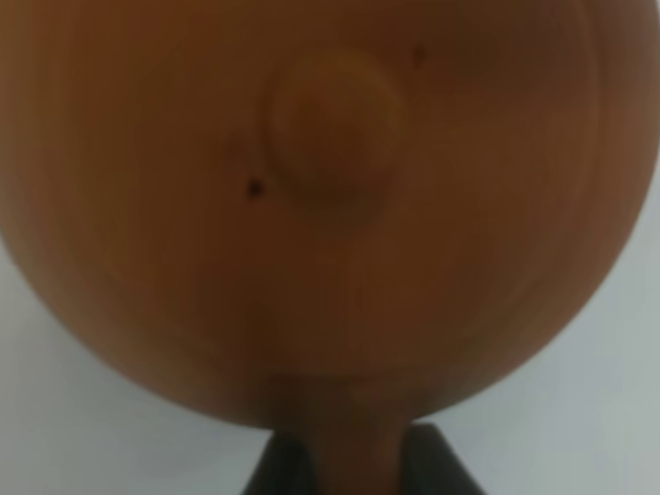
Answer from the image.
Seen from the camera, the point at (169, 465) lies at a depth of 8.4 inches.
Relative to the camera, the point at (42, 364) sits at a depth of 7.4 inches.
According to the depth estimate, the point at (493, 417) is 11.1 inches from the camera.
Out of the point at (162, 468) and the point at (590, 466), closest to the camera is the point at (162, 468).
